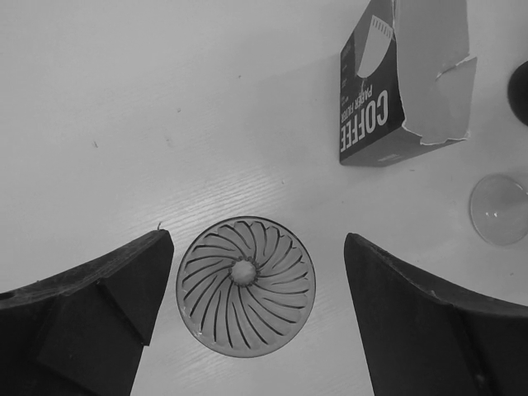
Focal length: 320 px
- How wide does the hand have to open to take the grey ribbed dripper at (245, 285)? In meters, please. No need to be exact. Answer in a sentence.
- The grey ribbed dripper at (245, 285) is roughly 0.11 meters across.
